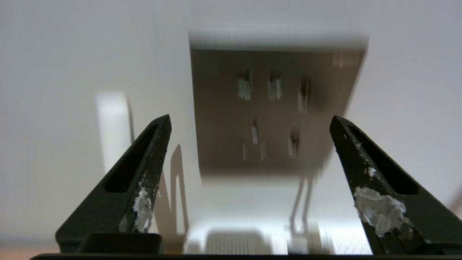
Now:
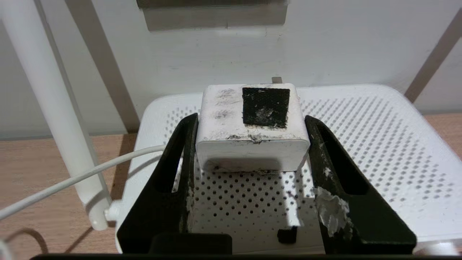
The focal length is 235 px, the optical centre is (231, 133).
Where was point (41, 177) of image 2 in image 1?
out of view
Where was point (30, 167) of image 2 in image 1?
out of view
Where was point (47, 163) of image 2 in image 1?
out of view
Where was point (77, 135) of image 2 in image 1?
out of view
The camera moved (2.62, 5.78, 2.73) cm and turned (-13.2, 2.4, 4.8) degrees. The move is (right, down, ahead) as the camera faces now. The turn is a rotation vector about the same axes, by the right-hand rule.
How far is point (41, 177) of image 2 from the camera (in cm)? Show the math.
Same point in image 1: out of view, so can't triangulate
Depth by eye ≈ 17.2 cm
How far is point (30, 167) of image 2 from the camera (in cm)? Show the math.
Same point in image 1: out of view, so can't triangulate
Depth by eye ≈ 17.5 cm
